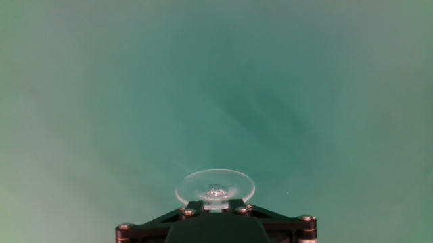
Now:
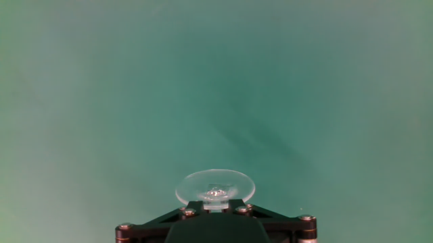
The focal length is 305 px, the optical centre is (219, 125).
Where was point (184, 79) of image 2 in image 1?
[177, 70]
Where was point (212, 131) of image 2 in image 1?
[205, 121]
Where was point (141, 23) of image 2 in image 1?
[134, 14]
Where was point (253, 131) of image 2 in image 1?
[245, 121]
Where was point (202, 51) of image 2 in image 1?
[195, 42]
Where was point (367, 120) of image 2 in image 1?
[354, 111]
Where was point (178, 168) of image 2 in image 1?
[172, 155]
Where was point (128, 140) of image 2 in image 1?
[123, 128]
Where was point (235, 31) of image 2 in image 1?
[228, 22]
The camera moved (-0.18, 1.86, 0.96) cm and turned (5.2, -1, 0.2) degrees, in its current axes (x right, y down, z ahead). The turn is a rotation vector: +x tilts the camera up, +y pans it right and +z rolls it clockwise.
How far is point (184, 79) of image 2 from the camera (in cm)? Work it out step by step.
Same point in image 1: (177, 70)
Lens distortion: small
Corrected for the turn = (177, 70) rotated by (-5.2, 1, -0.2) degrees = (183, 98)
Disparity in y = 98 - 79 = 19 px
Pixels from centre = 98 - 125 = -27 px
Depth = (focal length × move down - pixels from centre × move ahead) / disparity = (305 × 1.86 - (-27) × 0.96) / 19 = (567.3 - (-25.92)) / 19 = 593.22 / 19 = 31.2 cm
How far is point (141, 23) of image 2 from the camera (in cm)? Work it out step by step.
Same point in image 1: (134, 14)
Lens distortion: small
Corrected for the turn = (134, 14) rotated by (-5.2, 1, -0.2) degrees = (142, 45)
Disparity in y = 45 - 23 = 22 px
Pixels from centre = 45 - 125 = -80 px
Depth = (focal length × move down - pixels from centre × move ahead) / disparity = (305 × 1.86 - (-80) × 0.96) / 22 = (567.3 - (-76.8)) / 22 = 644.1 / 22 = 29.3 cm
